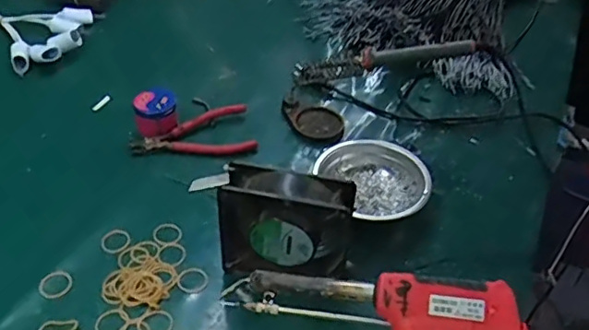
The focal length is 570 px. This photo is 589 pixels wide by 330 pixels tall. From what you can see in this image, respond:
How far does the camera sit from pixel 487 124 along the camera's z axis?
759 millimetres

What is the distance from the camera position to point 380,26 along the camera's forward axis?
864mm

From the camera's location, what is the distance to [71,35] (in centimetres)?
82.7

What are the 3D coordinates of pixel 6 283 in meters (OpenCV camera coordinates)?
(-0.279, 0.115, 0.554)

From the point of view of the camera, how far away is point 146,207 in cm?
62.5

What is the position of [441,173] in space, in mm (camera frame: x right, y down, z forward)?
(177, 11, 689)

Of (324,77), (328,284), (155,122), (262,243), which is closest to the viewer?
(328,284)

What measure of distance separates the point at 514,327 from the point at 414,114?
463 mm

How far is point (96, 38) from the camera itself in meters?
0.876

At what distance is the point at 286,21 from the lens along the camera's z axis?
3.109 feet

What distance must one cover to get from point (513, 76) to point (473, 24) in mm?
184

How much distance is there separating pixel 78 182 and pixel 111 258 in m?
0.119

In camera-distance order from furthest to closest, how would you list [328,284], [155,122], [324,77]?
1. [324,77]
2. [155,122]
3. [328,284]

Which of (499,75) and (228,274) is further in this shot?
(499,75)

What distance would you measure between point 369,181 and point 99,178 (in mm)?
313

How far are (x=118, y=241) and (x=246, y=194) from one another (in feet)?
0.591

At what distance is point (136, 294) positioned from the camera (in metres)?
0.548

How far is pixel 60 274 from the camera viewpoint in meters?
0.560

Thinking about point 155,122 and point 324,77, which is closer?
point 155,122

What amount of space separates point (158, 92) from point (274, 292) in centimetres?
41.7

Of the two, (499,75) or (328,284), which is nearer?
(328,284)

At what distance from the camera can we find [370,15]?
2.919 feet

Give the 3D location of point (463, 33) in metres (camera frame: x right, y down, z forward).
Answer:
(0.273, -0.212, 0.924)
